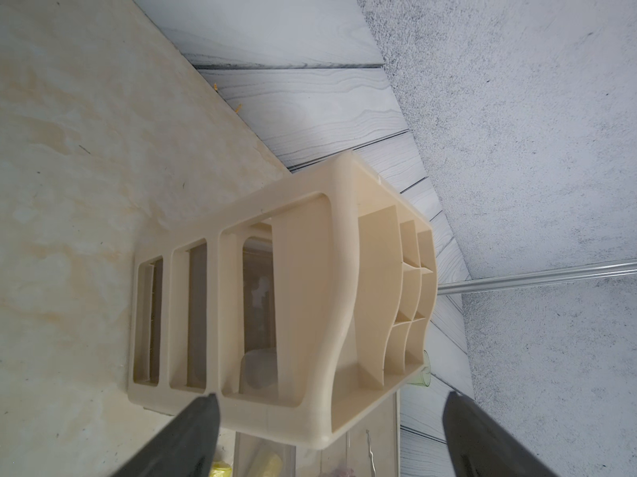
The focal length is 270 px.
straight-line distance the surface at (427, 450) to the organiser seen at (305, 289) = 35.3 in
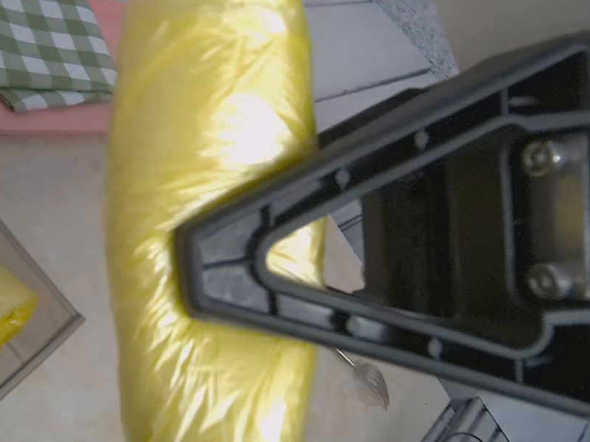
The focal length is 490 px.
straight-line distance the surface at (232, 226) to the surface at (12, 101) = 17.6 in
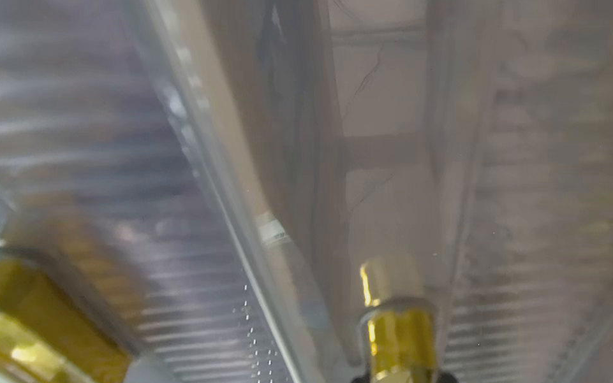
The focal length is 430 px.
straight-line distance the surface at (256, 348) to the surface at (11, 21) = 3.6 in
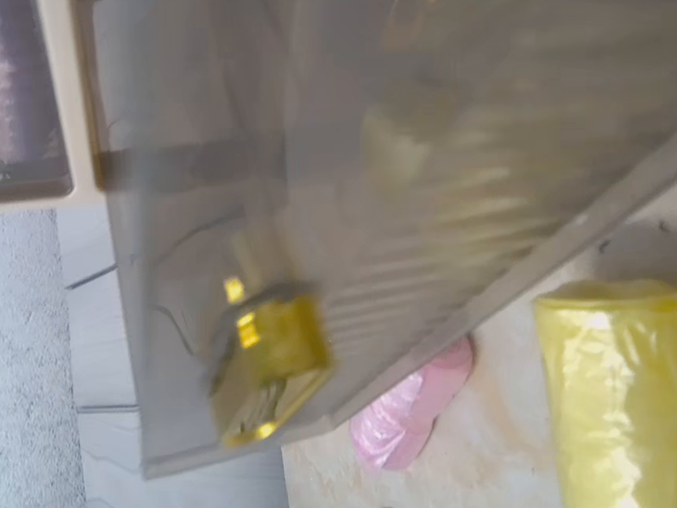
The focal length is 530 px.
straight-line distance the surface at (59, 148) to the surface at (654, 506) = 7.8 in
